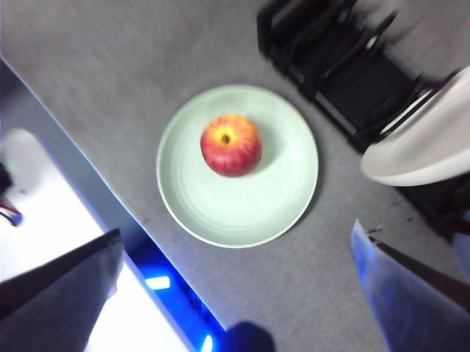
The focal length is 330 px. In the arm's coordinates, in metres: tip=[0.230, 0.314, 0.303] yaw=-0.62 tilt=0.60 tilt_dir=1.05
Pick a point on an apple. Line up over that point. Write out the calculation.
Apple: at (230, 139)
Going straight down, the gripper lands at: (253, 247)
Error right in the image ≈ -0.024 m
Error up in the image ≈ 0.116 m
Image right, in the arm's axes = (cos(yaw), sin(yaw)) = (cos(-0.62), sin(-0.62)) = (0.814, -0.581)
Image up, in the arm's axes = (-sin(yaw), cos(yaw)) = (0.581, 0.814)
Move = error right × image right + error up × image up = -0.024 × (0.814, -0.581) + 0.116 × (0.581, 0.814) = (0.048, 0.108) m
New position = tip + move = (0.230, 0.314) + (0.048, 0.108) = (0.278, 0.422) m
Distance to move = √(0.048² + 0.108²) = 0.118 m
Lined up already (within 0.02 m)? 0.118 ≥ 0.02, so no
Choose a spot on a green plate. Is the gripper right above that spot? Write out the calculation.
Green plate: at (242, 212)
Going straight down, the gripper lands at: (253, 247)
Error right in the image ≈ -0.014 m
Error up in the image ≈ 0.044 m
Image right, in the arm's axes = (cos(yaw), sin(yaw)) = (cos(-0.62), sin(-0.62)) = (0.814, -0.581)
Image up, in the arm's axes = (-sin(yaw), cos(yaw)) = (0.581, 0.814)
Move = error right × image right + error up × image up = -0.014 × (0.814, -0.581) + 0.044 × (0.581, 0.814) = (0.014, 0.044) m
New position = tip + move = (0.230, 0.314) + (0.014, 0.044) = (0.244, 0.358) m
Distance to move = √(0.014² + 0.044²) = 0.046 m
Lined up (within 0.02 m)? 0.046 ≥ 0.02, so no
